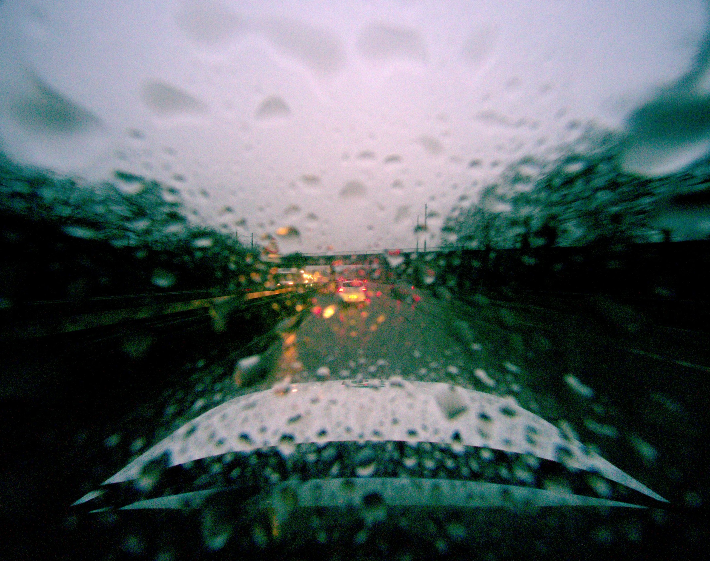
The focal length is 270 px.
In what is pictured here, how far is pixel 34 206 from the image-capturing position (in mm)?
17507

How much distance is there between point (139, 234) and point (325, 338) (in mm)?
30601

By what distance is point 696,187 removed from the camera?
11.8 m

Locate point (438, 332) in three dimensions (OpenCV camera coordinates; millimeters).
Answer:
(2233, 1518, 7583)

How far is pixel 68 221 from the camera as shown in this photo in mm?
19398

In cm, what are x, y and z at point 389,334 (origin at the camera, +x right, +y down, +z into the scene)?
(82, 150, 732)

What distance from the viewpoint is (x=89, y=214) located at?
22.1 m

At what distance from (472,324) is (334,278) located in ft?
26.4

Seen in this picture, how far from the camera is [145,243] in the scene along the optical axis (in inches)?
1098

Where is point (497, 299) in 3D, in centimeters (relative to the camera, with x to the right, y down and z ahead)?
(941, 137, 1818)

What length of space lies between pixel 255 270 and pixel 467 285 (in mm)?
26713

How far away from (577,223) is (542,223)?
11023 millimetres

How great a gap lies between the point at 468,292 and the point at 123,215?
33.6 meters

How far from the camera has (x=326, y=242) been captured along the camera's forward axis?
12619 mm

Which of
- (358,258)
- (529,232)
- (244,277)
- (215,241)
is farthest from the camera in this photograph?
(358,258)

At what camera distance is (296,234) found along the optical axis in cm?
1242

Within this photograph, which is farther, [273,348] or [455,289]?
[455,289]

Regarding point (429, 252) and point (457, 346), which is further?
point (429, 252)

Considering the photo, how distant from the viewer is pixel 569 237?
12.3 m

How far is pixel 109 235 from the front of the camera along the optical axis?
77.6ft

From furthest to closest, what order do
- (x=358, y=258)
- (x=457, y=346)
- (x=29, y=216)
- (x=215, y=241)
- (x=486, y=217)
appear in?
1. (x=358, y=258)
2. (x=486, y=217)
3. (x=29, y=216)
4. (x=215, y=241)
5. (x=457, y=346)

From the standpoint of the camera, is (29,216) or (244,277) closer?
(244,277)

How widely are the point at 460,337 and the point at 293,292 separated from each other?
8088 millimetres
